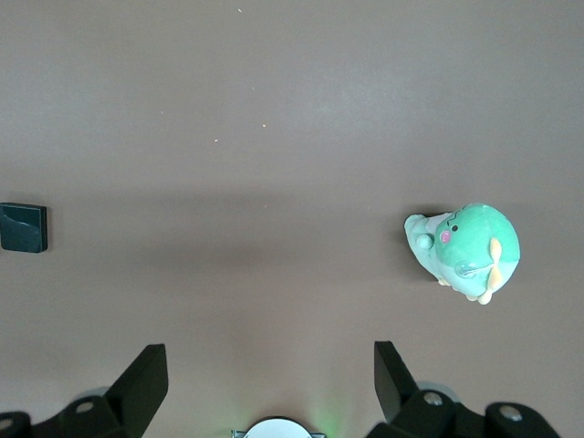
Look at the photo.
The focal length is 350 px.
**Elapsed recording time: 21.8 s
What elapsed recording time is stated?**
21.8 s

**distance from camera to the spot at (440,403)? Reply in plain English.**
About 10 centimetres.

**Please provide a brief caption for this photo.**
Plush toy and dark block before a gripper

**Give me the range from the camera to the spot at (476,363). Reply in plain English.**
Close to 67 centimetres.

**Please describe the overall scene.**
A mint-green and white plush toy lies on the right side of a plain greyish-brown surface, and a dark, block-like object is at the left edge. Two black gripper fingers extend into view from the bottom, with a rounded white object partly visible between them.

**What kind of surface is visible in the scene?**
The surface is plain, smooth and greyish-brown, with a slight sheen.

